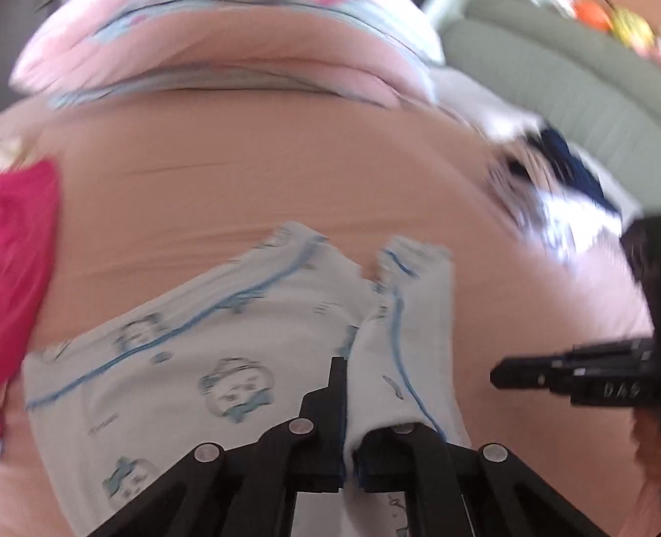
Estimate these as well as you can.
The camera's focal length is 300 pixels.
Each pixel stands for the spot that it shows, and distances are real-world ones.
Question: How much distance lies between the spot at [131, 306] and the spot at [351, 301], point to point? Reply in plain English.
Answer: Measured in 3D, the distance from the spot at [131, 306] to the spot at [351, 301] is 158 mm.

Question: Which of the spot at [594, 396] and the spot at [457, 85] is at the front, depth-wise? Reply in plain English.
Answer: Of the spot at [594, 396] and the spot at [457, 85], the lower depth value goes to the spot at [594, 396].

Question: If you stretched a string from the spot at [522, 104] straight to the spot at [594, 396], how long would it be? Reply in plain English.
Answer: The 3D distance between the spot at [522, 104] and the spot at [594, 396] comes to 1169 mm.

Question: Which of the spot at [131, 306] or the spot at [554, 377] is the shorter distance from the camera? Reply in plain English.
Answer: Between the spot at [131, 306] and the spot at [554, 377], the lens is nearest to the spot at [554, 377].

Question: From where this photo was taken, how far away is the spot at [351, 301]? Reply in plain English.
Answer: From the viewpoint of this photo, the spot at [351, 301] is 211 mm away.

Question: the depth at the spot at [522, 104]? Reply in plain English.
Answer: Relative to the camera, the spot at [522, 104] sits at a depth of 840 mm.

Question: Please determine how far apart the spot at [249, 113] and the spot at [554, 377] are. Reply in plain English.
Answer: Straight-line distance, the spot at [249, 113] to the spot at [554, 377]: 487 mm.

